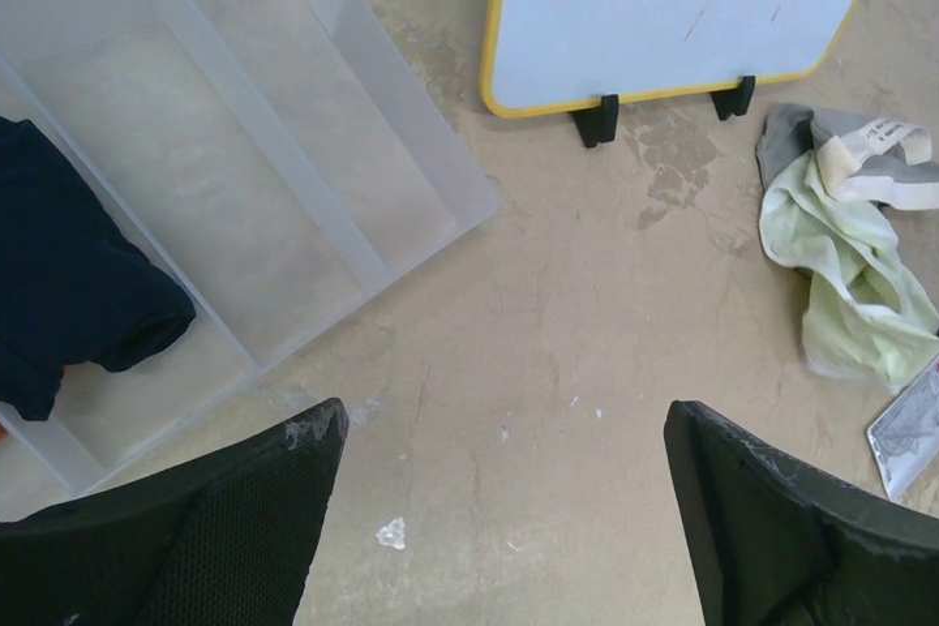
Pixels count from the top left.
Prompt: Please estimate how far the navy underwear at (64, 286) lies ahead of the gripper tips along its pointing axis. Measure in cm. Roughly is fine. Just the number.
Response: 6

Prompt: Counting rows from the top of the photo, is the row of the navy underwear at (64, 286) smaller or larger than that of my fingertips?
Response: smaller

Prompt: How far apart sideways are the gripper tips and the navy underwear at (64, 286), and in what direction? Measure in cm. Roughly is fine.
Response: left: 17

